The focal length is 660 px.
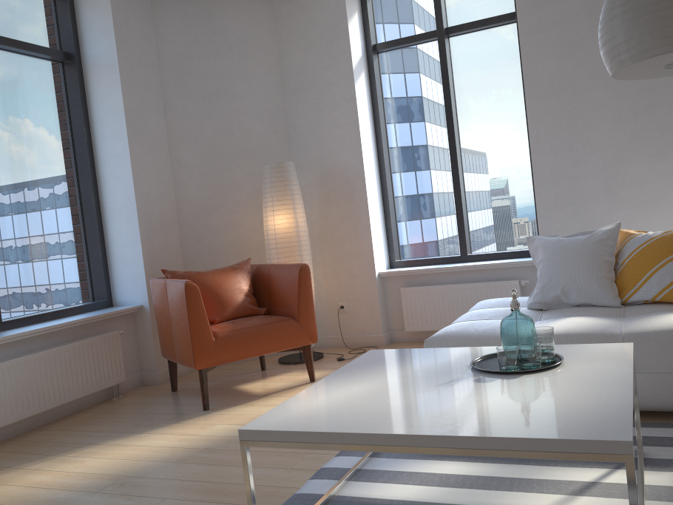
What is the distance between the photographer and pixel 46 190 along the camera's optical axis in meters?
4.66

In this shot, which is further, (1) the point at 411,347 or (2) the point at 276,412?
(1) the point at 411,347

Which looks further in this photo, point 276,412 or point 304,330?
point 304,330

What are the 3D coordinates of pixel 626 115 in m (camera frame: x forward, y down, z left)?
(4.45, -0.93, -1.97)

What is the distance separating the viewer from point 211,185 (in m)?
5.30

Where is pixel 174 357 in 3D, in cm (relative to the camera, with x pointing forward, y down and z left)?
(426, 68, 105)

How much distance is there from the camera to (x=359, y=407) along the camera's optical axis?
2061 mm

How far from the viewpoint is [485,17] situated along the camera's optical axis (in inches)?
206

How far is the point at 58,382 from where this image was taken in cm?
409

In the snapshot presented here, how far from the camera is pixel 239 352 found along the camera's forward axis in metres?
4.05

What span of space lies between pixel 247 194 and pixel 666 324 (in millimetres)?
3445

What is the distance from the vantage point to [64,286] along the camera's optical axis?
4.73m

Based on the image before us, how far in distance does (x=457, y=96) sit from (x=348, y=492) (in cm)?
375

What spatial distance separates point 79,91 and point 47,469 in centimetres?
282

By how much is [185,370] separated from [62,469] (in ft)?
6.40

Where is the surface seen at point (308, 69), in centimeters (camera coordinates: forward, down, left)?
(540, -151, 23)

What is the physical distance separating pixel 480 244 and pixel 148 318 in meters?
2.69

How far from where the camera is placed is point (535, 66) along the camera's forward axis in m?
4.66

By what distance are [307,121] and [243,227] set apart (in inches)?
40.2

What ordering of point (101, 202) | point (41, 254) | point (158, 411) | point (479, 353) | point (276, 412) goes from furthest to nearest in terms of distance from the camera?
point (101, 202) → point (41, 254) → point (158, 411) → point (479, 353) → point (276, 412)

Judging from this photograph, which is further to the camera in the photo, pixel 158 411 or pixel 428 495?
pixel 158 411

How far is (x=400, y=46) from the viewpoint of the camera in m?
5.51

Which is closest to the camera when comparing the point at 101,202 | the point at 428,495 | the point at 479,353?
the point at 428,495
